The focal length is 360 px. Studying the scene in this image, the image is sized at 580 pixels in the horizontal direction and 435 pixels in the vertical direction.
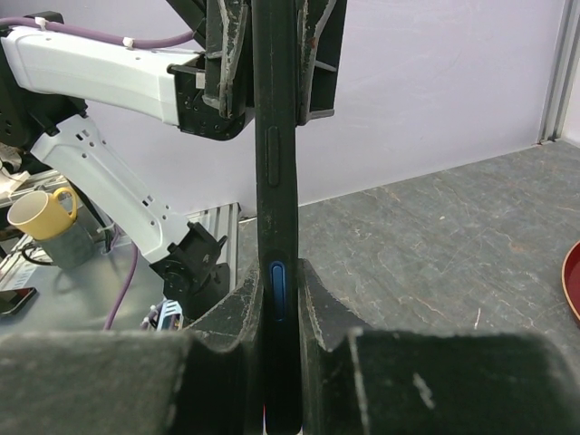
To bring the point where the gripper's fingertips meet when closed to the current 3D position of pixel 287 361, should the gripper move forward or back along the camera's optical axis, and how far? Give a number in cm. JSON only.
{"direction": "back", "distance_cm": 4.2}

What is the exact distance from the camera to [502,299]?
1.524ft

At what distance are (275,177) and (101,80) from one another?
0.996ft

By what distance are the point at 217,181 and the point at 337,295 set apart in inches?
15.73

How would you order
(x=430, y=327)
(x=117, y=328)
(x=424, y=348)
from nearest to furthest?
(x=424, y=348) → (x=430, y=327) → (x=117, y=328)

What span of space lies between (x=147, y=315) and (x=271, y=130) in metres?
0.559

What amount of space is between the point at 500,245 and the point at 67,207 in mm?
827

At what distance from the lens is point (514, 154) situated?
72.9cm

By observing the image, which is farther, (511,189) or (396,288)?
(511,189)

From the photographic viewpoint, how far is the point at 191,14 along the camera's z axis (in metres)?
0.275

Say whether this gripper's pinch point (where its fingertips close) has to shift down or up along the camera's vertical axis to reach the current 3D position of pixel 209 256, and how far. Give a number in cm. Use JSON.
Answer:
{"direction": "down", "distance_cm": 3.4}

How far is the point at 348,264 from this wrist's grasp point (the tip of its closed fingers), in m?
0.448

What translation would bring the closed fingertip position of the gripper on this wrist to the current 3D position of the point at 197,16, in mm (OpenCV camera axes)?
(-69, -178, 125)

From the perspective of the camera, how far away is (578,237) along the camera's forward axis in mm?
518

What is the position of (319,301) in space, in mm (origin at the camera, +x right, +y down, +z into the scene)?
(9, 23, 98)

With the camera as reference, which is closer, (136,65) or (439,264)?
(136,65)

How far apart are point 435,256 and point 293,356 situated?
501 mm

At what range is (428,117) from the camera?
0.748 meters

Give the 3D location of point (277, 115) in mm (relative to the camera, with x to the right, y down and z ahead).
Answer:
(-3, -30, 102)

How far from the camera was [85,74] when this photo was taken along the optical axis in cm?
32.9

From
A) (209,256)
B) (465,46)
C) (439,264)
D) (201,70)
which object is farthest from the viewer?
(465,46)

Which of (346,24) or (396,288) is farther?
(346,24)

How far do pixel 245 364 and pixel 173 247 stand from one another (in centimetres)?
42.4

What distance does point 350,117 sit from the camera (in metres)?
0.732

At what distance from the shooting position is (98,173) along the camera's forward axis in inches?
16.34

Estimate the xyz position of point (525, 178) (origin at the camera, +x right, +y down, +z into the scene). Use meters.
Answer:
(0.443, -0.075, 0.657)

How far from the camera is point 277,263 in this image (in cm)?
10.7
